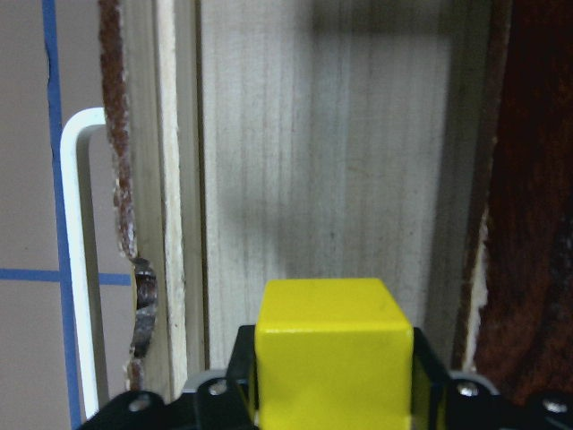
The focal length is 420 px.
How far is the spot at pixel 286,354 away from the block at 333,344? -> 0.6 inches
depth check: the white handle at 75,269 vs the block at 333,344, which is farther -> the white handle
distance from the white handle at 75,269 to the spot at pixel 545,92? -> 8.0 inches
Is distance camera to the spot at pixel 60,209 smaller than 32 inches? Return a boolean. -> true
What's the camera's distance to the spot at pixel 301,233? -> 9.0 inches
Depth of the spot at pixel 286,354 from the viewer? -> 5.3 inches
Range to the spot at pixel 346,255? -> 9.1 inches
The spot at pixel 155,169 — depth? -> 6.7 inches
